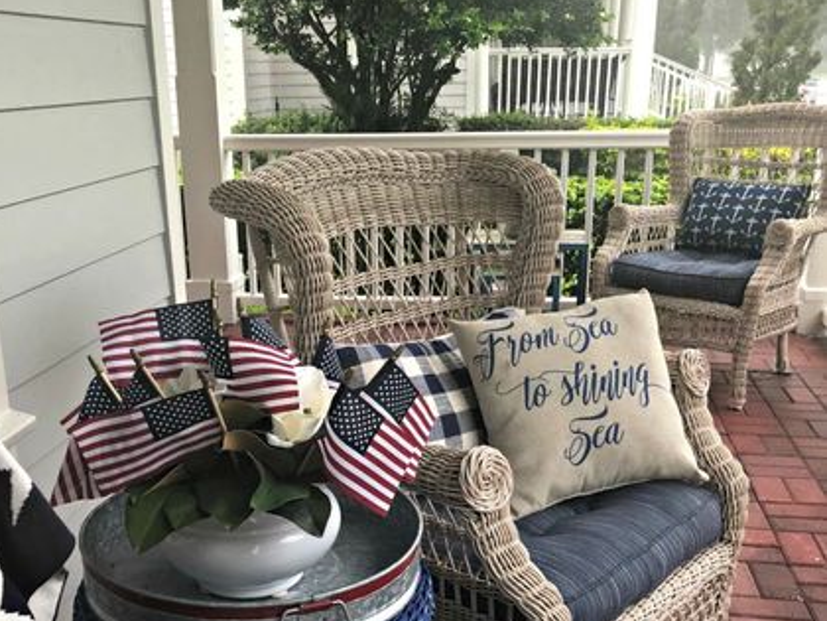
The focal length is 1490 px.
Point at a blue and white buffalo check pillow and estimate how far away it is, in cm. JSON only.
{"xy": [430, 381], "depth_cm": 276.2}
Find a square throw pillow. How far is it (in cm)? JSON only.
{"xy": [577, 399], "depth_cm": 269.2}
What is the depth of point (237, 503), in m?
1.98
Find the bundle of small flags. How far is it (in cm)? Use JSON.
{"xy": [247, 373], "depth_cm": 201.0}
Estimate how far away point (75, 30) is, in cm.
284.8
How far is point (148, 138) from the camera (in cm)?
324.6
